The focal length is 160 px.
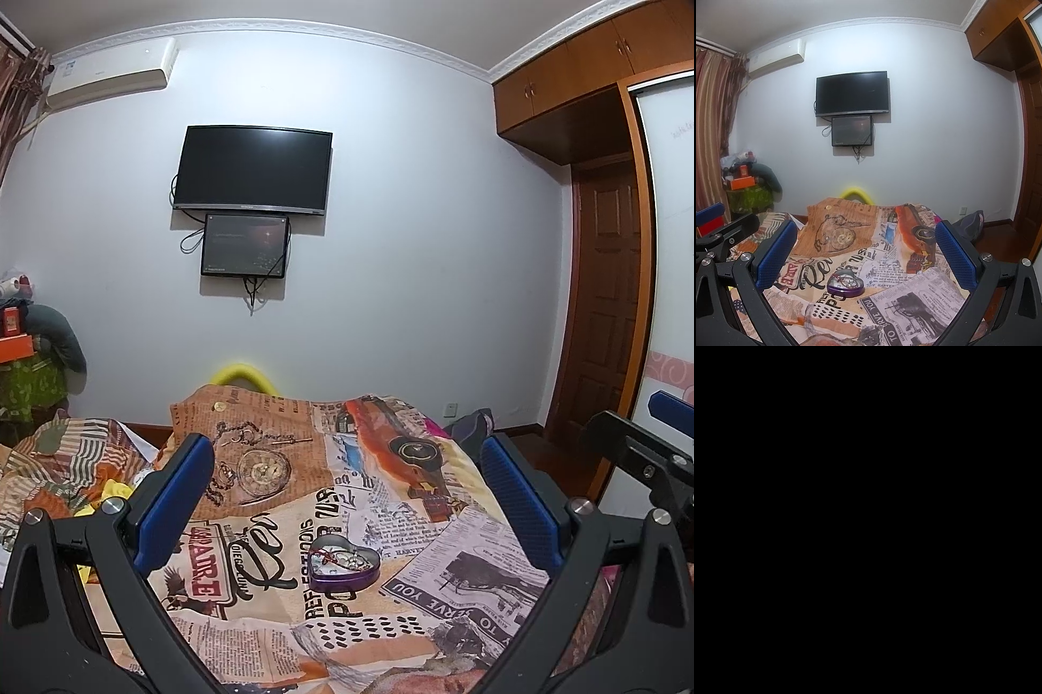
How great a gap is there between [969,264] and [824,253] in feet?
2.418

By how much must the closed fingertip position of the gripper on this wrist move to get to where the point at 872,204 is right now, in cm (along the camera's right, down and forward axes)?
(4.2, 28.3, 153.6)

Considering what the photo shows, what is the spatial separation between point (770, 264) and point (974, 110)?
6.295ft

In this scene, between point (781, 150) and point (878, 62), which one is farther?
point (781, 150)

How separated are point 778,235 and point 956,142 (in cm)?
172.9

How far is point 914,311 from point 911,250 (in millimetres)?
397

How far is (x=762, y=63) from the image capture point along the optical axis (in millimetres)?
1387

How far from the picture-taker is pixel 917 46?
1.340 meters

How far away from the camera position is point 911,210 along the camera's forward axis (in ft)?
3.082

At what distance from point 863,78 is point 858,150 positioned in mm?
720

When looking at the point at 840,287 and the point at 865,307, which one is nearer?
the point at 865,307

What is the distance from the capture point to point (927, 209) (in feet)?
3.120

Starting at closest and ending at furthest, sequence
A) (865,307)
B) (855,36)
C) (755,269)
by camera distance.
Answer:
(755,269)
(865,307)
(855,36)

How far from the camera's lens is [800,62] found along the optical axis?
1.483 meters

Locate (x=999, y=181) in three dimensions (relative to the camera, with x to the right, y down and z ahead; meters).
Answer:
(1.544, 0.097, 1.494)

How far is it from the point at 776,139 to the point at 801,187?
632mm

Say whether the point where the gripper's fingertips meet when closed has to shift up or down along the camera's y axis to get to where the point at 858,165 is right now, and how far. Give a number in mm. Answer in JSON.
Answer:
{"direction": "up", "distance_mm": 116}

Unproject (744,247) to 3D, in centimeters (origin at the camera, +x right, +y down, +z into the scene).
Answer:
(-72.6, 43.5, 68.0)

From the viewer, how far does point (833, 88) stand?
4.749ft

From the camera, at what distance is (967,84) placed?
1.358m

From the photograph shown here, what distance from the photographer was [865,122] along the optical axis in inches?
58.16

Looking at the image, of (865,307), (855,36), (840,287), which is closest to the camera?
(865,307)

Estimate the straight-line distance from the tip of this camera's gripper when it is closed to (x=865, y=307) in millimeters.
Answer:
345

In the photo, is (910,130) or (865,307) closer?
(865,307)

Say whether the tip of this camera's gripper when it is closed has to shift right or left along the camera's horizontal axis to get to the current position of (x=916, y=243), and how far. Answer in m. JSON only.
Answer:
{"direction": "right", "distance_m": 0.237}

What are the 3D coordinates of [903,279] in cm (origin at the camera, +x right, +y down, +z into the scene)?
(10.7, 32.3, 42.1)

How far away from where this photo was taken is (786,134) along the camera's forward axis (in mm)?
1637
